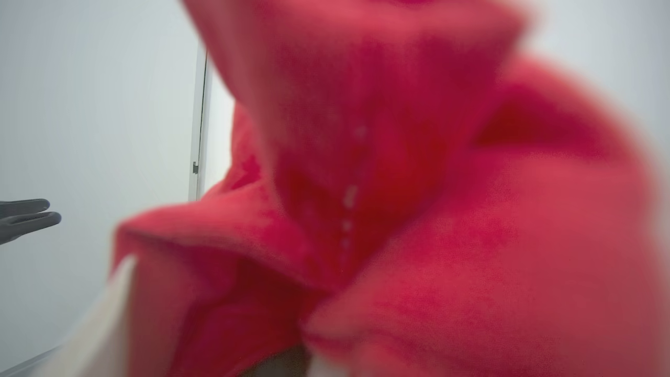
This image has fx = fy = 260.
Is the surface at (85, 264) less than 100 centimeters out from the lens?
A. No B. Yes
Answer: B. Yes
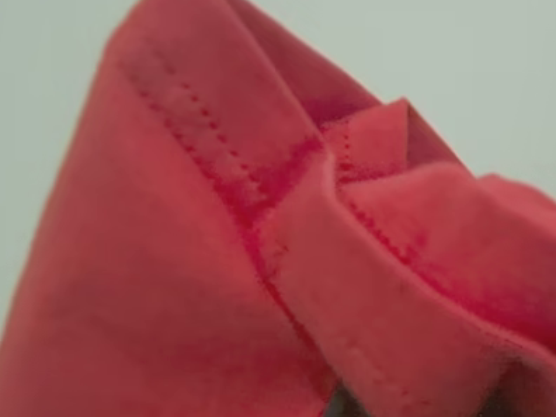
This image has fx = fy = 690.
Is the surface at (4, 249) less than 38 centimeters out from the lens?
A. Yes B. No
Answer: B. No
